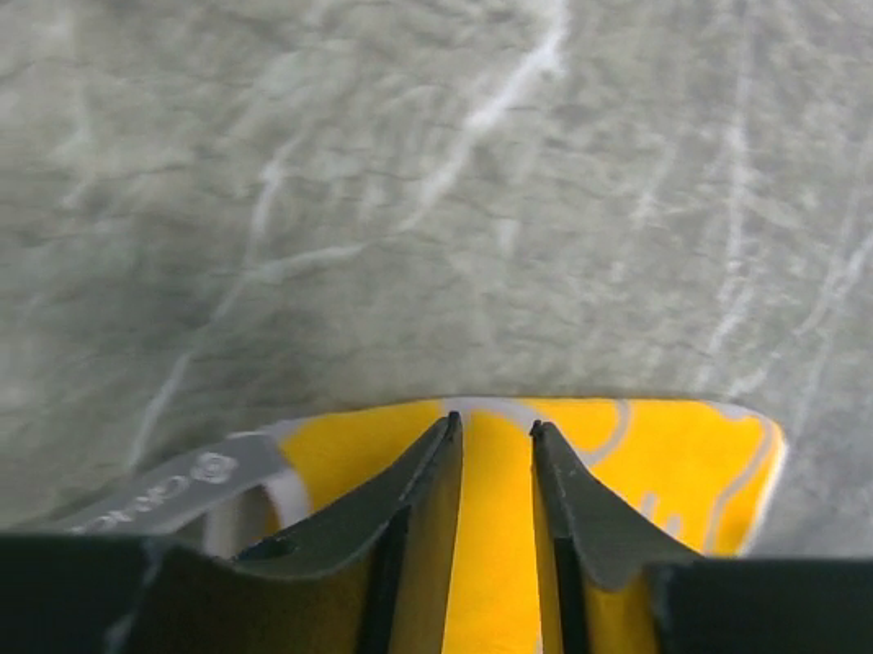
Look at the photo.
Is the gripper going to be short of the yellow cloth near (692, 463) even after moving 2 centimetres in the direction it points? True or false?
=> true
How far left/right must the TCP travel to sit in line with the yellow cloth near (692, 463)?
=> 7.6 centimetres right
